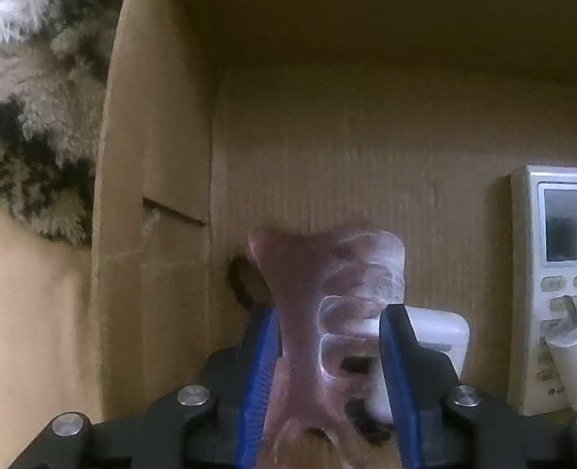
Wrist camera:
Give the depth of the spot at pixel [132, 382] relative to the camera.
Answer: Roughly 0.103 m from the viewpoint.
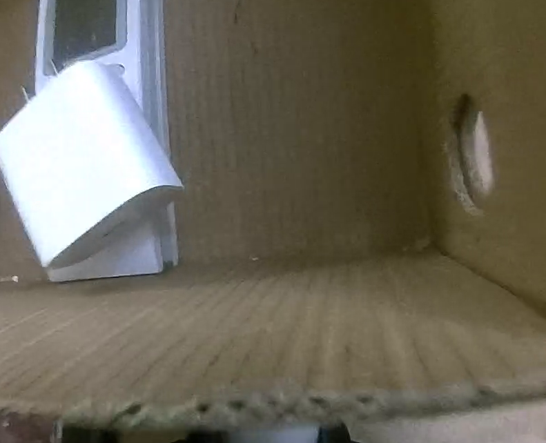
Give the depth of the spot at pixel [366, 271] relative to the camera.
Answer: Roughly 0.097 m from the viewpoint.
